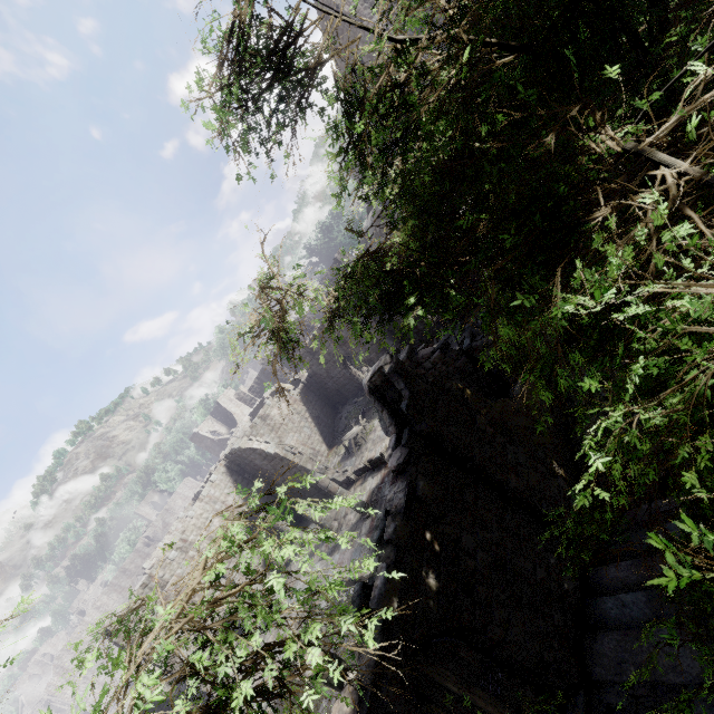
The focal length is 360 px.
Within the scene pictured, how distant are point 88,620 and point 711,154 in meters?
74.8

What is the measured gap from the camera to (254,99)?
112 inches

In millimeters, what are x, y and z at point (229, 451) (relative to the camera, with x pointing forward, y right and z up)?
(24031, -8599, -6346)

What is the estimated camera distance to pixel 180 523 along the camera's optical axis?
29594 mm

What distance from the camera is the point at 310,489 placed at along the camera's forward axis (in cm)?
2345

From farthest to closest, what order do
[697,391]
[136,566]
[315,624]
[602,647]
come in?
[136,566] > [602,647] > [315,624] > [697,391]

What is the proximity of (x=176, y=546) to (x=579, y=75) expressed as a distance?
83.2 feet

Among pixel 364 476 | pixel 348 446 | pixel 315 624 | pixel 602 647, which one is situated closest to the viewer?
pixel 315 624

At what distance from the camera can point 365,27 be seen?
296 centimetres

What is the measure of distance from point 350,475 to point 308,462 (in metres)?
2.89

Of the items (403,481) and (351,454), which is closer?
(403,481)

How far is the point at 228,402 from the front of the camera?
4681cm

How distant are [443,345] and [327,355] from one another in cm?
1607

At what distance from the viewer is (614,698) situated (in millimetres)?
6258

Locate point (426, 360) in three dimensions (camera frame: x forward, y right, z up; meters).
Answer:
(14.00, 2.73, -0.15)

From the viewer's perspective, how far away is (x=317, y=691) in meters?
2.05

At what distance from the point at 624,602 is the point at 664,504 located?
2.56 m

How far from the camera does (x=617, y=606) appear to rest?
7176mm

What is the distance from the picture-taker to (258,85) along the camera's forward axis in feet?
10.1

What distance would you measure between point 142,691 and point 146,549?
72216 millimetres

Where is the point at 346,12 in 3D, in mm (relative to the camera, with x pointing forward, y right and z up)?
(25469, -756, 24553)

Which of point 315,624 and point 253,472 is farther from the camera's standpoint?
point 253,472

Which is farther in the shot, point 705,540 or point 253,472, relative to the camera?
point 253,472
